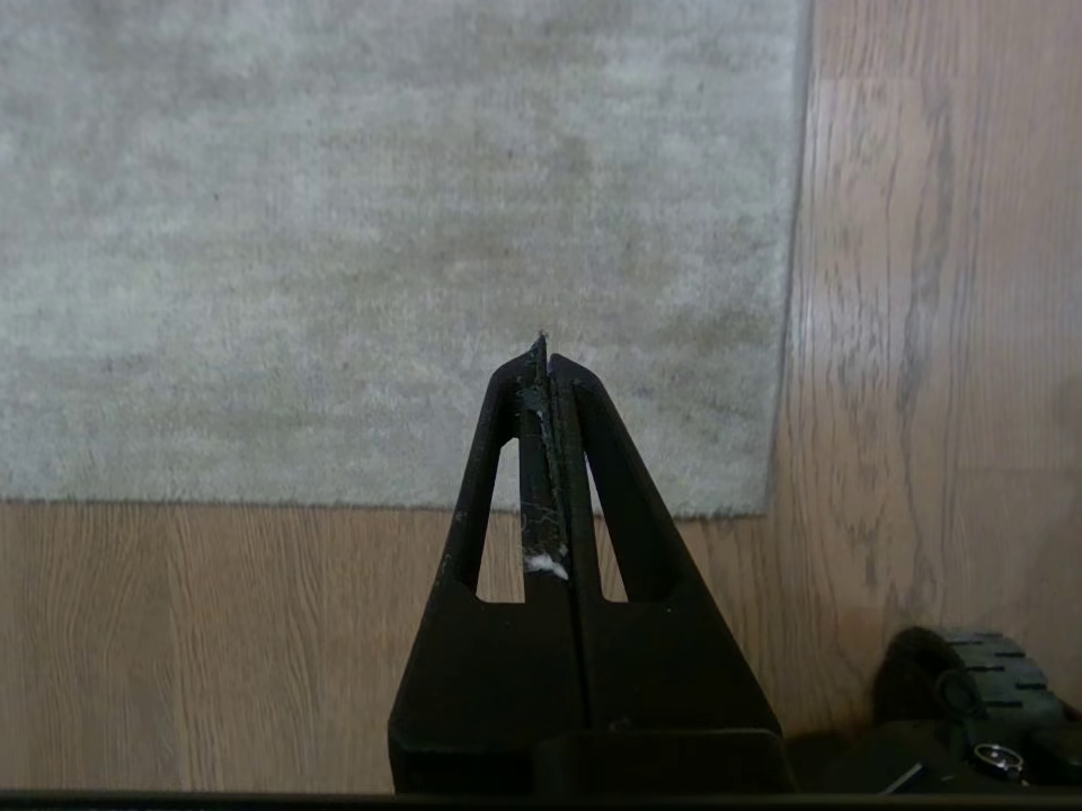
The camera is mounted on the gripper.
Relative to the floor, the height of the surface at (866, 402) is 0 inches.
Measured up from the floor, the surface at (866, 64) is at 0 inches.
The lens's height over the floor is 23 inches.
